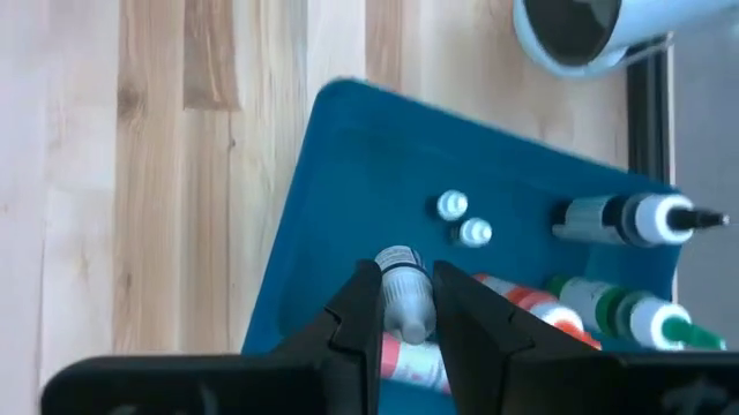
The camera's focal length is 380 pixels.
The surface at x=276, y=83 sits 28 cm from the camera.
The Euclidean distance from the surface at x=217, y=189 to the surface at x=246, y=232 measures 4 cm.
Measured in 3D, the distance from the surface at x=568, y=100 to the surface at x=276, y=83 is 24 cm.
